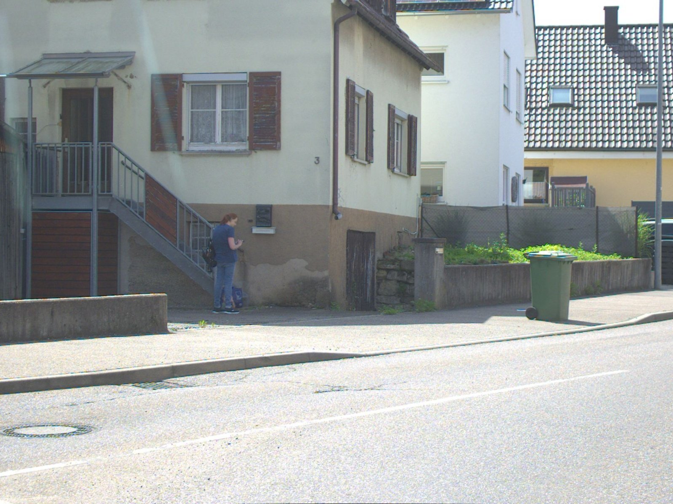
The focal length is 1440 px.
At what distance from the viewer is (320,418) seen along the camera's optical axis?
427 inches

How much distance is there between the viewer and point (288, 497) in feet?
25.5

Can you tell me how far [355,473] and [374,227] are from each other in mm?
18615

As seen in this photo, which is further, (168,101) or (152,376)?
(168,101)

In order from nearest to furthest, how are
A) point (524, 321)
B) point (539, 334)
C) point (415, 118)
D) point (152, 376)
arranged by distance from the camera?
point (152, 376), point (539, 334), point (524, 321), point (415, 118)

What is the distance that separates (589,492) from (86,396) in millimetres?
5917

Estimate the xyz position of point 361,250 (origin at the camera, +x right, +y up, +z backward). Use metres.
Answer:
(0.45, 0.02, -25.82)

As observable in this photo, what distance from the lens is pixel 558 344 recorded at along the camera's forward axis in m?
18.7

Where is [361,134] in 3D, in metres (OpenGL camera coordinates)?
(0.45, 2.08, -25.55)

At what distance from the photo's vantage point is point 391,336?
19.1 meters

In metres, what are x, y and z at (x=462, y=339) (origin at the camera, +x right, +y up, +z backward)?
(1.67, -1.15, -19.08)

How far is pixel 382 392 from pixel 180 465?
169 inches

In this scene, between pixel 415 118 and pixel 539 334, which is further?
pixel 415 118

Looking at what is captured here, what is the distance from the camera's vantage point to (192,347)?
15988mm

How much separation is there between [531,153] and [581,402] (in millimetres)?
29430

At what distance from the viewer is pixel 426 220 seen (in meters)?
32.6

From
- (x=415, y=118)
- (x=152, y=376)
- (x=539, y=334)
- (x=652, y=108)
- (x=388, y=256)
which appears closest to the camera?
(x=152, y=376)

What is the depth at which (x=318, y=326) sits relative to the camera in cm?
1999

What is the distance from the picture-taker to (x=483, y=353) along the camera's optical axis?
56.8 ft

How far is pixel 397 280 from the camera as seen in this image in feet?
92.7

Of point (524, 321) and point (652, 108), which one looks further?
point (652, 108)

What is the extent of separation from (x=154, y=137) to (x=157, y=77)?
1.03 m

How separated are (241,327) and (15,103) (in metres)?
8.62
